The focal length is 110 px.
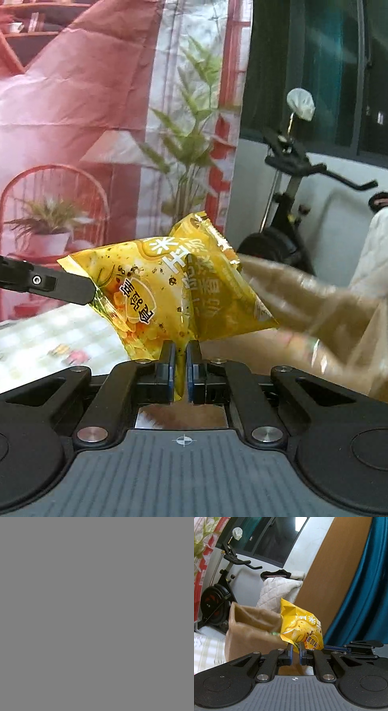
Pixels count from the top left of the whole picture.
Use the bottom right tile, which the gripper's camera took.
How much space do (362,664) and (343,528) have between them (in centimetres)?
91.6

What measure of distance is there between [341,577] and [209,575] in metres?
1.52

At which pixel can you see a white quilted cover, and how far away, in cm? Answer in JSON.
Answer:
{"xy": [279, 591], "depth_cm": 85.6}

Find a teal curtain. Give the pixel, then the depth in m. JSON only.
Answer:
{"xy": [380, 591], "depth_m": 0.538}

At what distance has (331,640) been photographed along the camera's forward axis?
2.508 feet

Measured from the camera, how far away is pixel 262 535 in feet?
4.05

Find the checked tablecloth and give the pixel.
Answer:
[196, 648]

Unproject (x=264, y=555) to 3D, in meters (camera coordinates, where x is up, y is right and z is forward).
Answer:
(0.778, -0.352, 1.323)

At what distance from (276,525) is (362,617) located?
155.8cm

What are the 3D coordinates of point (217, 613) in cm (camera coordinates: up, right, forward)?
(1.6, -86.4, 110.1)

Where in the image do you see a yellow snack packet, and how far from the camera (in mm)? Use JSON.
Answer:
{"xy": [302, 627], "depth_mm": 149}

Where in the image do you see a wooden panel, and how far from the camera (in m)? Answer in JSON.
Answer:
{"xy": [327, 577], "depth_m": 0.687}

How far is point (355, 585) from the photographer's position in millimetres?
656

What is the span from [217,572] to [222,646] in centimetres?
129.3

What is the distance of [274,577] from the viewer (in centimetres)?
95.9

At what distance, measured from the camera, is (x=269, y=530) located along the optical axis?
122.2cm

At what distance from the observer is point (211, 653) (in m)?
0.34

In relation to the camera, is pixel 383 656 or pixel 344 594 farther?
pixel 344 594

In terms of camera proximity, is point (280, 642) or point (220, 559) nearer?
point (280, 642)

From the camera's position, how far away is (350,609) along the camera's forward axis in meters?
0.69

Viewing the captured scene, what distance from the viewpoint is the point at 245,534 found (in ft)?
4.09

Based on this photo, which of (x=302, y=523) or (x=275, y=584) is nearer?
(x=275, y=584)

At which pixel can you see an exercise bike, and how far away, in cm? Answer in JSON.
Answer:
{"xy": [219, 597], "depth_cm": 103.1}
